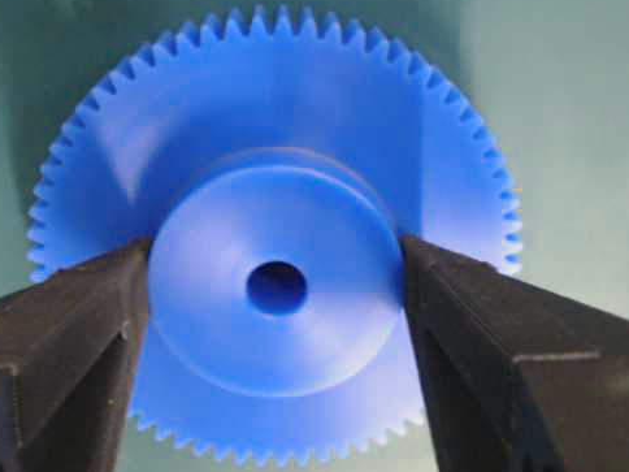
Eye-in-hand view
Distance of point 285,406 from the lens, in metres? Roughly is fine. About 0.17 metres from the camera.
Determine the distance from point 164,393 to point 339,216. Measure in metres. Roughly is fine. Best guess: 0.06 metres.
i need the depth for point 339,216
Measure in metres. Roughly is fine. About 0.15 metres from the camera.
